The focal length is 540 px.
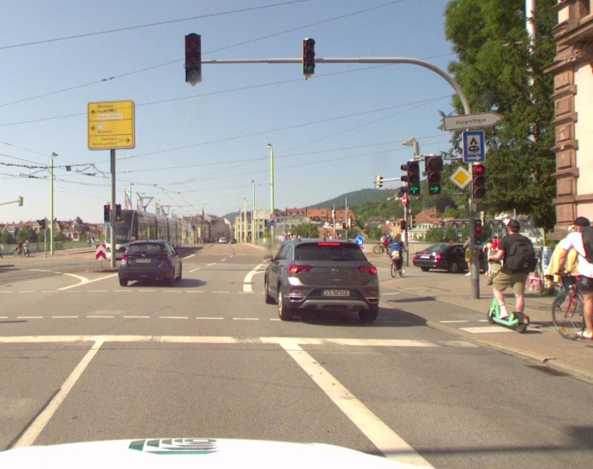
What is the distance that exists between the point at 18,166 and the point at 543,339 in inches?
1108

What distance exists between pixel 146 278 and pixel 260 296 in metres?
3.90

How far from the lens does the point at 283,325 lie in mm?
9656

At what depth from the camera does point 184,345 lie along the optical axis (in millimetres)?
7478

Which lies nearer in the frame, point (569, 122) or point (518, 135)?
point (569, 122)

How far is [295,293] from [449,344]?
2.59 meters

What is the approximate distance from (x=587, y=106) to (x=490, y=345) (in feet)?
24.8

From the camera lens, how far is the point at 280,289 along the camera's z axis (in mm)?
10524

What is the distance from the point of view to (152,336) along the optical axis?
8110mm

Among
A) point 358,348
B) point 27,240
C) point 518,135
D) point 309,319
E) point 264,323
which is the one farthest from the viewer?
point 27,240

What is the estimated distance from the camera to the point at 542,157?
18650mm

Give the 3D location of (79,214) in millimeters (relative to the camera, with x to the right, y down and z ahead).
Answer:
(-10125, -899, 23348)

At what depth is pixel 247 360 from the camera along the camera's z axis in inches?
268

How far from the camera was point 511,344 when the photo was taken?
864 cm

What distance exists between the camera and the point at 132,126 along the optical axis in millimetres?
24777

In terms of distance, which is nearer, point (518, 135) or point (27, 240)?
point (518, 135)

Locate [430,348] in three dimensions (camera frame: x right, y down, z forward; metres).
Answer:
(1.71, 1.57, 8.16)

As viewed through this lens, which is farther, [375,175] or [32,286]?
[375,175]

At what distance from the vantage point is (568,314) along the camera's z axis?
9088 millimetres

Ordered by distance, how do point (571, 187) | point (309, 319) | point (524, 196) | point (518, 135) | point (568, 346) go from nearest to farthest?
point (568, 346) → point (309, 319) → point (571, 187) → point (524, 196) → point (518, 135)

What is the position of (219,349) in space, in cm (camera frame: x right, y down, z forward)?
(-110, 154, 723)

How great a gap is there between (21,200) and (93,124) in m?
25.0

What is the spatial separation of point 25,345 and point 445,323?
24.2ft
